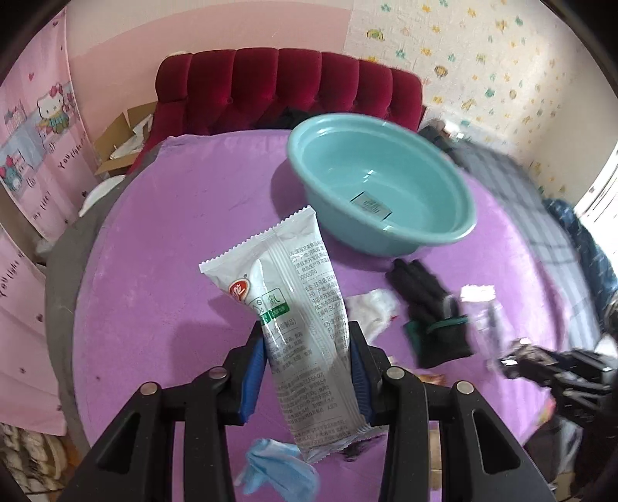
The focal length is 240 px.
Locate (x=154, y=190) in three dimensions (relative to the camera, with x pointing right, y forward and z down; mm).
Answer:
(-238, 308, -123)

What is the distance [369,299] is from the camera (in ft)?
0.777

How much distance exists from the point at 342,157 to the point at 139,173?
1.179 feet

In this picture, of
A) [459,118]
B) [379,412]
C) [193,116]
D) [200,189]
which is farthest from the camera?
[459,118]

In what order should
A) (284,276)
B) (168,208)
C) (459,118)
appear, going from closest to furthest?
(284,276), (168,208), (459,118)

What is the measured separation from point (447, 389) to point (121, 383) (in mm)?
284

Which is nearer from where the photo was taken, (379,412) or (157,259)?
(379,412)

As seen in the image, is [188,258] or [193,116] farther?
[193,116]

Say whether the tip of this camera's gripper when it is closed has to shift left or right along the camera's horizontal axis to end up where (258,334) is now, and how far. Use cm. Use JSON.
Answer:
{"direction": "left", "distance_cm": 2.1}

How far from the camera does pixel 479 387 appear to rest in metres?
0.225

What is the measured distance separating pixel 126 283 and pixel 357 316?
274 millimetres

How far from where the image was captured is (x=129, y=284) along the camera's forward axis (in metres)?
0.232

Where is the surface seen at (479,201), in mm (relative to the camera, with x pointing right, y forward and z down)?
(396, 419, -149)

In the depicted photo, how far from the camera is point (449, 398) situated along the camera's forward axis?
0.064 m

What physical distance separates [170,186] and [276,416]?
34.9cm

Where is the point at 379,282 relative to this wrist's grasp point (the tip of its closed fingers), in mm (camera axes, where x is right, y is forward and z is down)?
(95, 160, -16)

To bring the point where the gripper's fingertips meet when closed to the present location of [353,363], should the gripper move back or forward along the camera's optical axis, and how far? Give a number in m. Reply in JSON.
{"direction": "back", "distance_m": 0.032}

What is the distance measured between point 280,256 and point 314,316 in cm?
3.4

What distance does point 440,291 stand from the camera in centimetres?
25.5

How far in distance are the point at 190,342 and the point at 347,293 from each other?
0.609ft

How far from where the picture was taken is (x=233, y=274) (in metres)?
0.117

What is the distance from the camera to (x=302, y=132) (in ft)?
0.940

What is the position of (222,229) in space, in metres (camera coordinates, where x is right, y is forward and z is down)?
(-0.107, 0.294, -0.049)

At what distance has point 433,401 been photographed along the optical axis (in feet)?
0.211

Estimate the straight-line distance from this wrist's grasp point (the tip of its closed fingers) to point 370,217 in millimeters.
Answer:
129

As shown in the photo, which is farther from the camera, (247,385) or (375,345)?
(375,345)

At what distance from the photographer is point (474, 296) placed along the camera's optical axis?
0.271 m
